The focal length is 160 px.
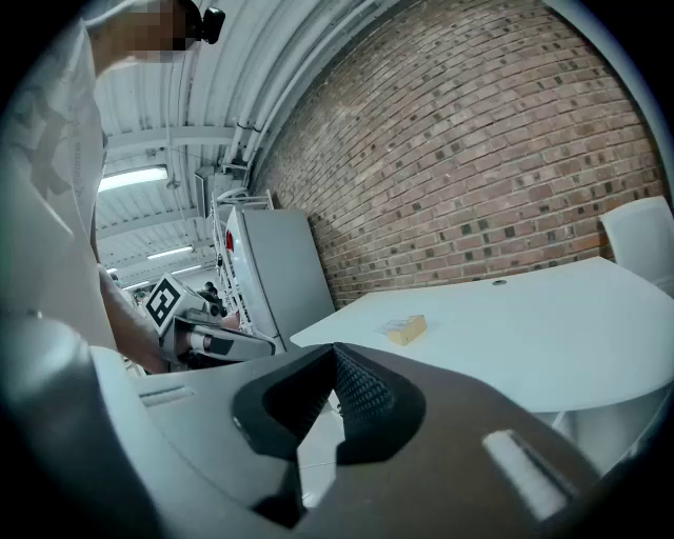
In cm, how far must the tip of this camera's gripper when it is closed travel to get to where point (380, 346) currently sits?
36.8

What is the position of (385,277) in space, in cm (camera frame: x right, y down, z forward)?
(30.7, 6.0, 93.9)

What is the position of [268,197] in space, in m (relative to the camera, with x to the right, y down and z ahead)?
(-0.765, -0.796, 1.633)

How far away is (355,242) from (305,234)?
422mm

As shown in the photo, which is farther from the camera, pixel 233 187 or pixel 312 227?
pixel 233 187

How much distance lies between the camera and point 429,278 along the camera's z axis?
2.443ft

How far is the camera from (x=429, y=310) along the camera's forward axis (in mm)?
514

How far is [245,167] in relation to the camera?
172.6 cm

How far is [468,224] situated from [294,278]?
104.1cm

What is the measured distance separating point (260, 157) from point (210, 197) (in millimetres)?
1151

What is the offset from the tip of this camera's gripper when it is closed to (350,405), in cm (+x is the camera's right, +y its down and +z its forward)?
(1.6, 3.0, -2.9)

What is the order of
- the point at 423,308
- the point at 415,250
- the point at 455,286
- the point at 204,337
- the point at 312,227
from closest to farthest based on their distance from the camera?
the point at 204,337, the point at 423,308, the point at 455,286, the point at 415,250, the point at 312,227

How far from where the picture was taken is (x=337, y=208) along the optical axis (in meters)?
1.080

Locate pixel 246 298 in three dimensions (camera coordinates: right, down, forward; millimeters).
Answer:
(-678, 237, 1112)

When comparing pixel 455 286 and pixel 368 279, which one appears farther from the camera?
pixel 368 279

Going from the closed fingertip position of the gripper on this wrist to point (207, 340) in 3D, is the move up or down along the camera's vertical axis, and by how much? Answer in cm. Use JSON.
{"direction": "down", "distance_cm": 3.1}

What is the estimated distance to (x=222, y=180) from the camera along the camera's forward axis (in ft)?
5.993

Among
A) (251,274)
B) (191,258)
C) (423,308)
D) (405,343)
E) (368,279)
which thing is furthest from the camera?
(191,258)

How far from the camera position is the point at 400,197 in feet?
2.453

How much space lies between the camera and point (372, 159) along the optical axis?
79.1 centimetres

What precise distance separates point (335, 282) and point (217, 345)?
1163 millimetres

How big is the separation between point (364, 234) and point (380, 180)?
33.2cm

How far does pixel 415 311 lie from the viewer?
55.0 centimetres

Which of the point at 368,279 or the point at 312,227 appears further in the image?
the point at 312,227

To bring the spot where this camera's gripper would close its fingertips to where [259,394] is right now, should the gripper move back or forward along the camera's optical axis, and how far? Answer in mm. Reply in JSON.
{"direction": "back", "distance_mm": 60}

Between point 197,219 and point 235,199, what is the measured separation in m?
2.674

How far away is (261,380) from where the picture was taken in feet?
0.180
